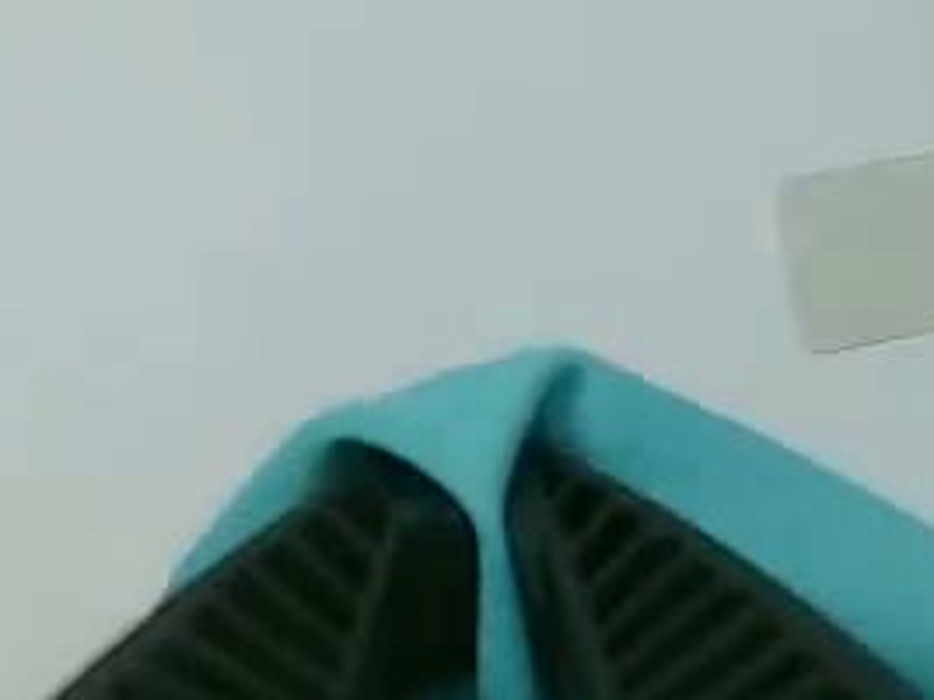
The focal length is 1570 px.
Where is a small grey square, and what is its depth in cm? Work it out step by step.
Pixel: (869, 250)
Edges: (853, 165), (884, 341)
Size in pixels = √((884 − 853)² + (341 − 165)²) = 179 px
Physical size ≈ 5.3 cm
Distance from the camera = focal length × physical size ÷ size in pixels = 1570 × 5.3 ÷ 179 = 46.5 cm
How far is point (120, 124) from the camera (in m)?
0.414
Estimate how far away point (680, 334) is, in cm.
45.1
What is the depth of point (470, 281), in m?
0.435
